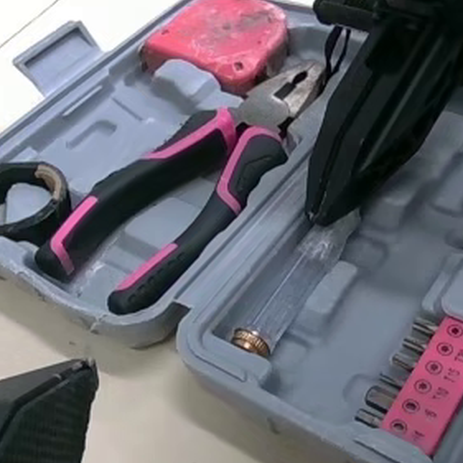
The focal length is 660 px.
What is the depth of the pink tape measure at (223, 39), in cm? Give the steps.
True size ≈ 6.3 cm
Endpoints: (165, 24), (283, 55)
Size in pixels = √((283 - 165)² + (55 - 24)²) = 122 px
Distance from the camera = focal length × true size / size in pixels = 660 × 6.3 / 122 = 34.1 cm
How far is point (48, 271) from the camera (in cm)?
24.2
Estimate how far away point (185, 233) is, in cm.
23.7
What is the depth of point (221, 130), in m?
0.27
